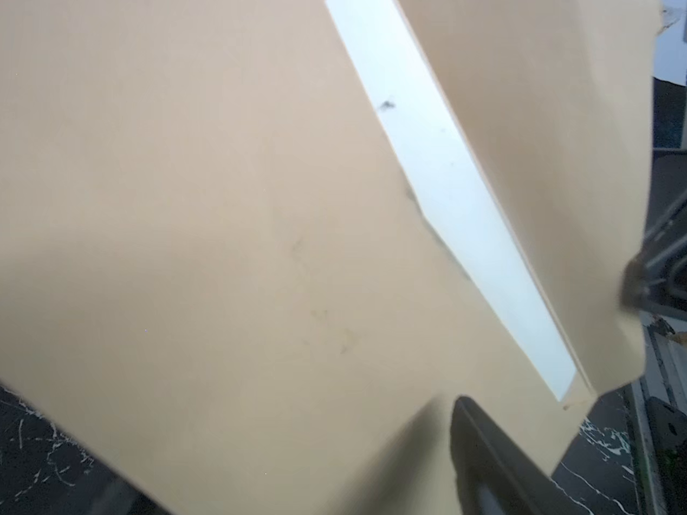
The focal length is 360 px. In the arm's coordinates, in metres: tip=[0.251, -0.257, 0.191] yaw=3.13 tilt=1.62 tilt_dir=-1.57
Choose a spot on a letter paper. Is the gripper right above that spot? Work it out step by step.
Letter paper: at (442, 177)
Going straight down, the gripper lands at: (317, 416)
Error right in the image ≈ 0.017 m
Error up in the image ≈ 0.021 m
Image right, in the arm's axes = (cos(yaw), sin(yaw)) = (cos(3.13), sin(3.13)) = (-1.000, 0.012)
Image up, in the arm's axes = (-sin(yaw), cos(yaw)) = (-0.012, -1.000)
Move = error right * image right + error up * image up = 0.017 * (-1.000, 0.012) + 0.021 * (-0.012, -1.000) = (-0.017, -0.021) m
Goal = tip + move = (0.251, -0.257) + (-0.017, -0.021) = (0.234, -0.278) m
Length of the move = sqrt((-0.017)^2 + (-0.021)^2) = 0.027 m
Lined up (within 0.02 m)? 0.027 >= 0.02, so no
